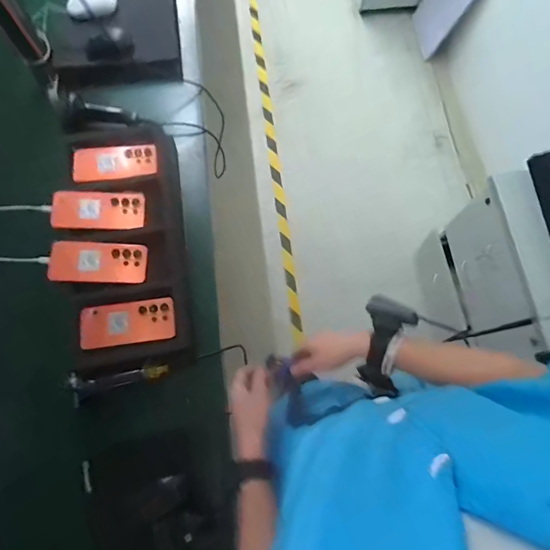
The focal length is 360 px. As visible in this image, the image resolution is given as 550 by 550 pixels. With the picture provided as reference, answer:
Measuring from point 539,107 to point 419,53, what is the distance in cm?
66.0

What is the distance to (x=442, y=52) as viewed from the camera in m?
1.761

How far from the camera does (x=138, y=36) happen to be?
3.372ft

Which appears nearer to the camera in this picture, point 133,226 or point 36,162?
point 133,226

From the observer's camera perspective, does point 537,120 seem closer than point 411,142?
Yes

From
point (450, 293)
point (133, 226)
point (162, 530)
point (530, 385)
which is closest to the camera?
point (530, 385)

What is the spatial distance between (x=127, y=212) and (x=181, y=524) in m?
0.575

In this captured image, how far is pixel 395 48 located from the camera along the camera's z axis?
1.791 metres

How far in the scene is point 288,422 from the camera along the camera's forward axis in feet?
1.958

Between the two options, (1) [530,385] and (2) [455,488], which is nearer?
(2) [455,488]

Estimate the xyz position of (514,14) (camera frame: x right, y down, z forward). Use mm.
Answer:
(881, -959, 1332)

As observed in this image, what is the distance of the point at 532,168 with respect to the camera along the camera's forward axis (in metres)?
0.943

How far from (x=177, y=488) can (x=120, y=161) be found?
63.9cm

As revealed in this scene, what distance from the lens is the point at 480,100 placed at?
162.0cm

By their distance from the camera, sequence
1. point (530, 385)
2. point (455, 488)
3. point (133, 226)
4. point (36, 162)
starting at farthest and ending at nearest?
point (36, 162)
point (133, 226)
point (530, 385)
point (455, 488)

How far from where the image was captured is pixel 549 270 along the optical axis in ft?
2.980

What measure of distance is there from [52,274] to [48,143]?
1.435ft

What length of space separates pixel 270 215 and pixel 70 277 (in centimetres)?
96.1

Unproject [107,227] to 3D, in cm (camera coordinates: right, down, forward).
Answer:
(-32.6, -9.2, 70.6)

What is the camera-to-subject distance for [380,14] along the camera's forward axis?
1.852m

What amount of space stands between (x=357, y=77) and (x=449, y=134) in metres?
0.596

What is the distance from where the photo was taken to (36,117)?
2.817 feet

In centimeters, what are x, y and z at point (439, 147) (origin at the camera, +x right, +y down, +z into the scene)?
(76.4, -59.2, 168.7)
